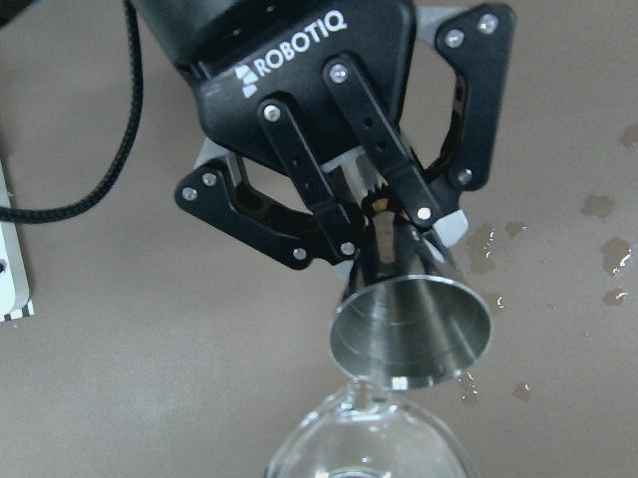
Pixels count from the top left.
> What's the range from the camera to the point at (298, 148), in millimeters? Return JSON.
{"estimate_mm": 153}
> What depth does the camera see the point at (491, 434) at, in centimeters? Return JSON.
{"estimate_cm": 33.5}
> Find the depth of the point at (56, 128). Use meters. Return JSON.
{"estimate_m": 0.387}
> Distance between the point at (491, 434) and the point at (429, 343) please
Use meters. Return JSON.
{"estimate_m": 0.231}
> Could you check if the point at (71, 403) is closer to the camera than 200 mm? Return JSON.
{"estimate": false}
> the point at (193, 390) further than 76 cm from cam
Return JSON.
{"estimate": false}
